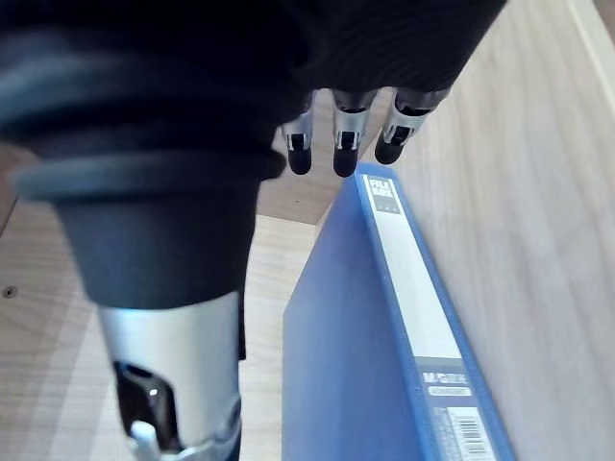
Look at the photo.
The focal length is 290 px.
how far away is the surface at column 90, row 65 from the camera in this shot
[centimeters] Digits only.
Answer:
4.1
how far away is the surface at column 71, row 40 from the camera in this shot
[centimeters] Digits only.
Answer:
4.0
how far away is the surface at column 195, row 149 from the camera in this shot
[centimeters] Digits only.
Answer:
5.1
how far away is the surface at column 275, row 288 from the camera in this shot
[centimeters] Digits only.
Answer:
42.2
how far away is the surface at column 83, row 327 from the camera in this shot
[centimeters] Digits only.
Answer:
33.5
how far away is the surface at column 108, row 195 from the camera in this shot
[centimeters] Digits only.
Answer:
5.1
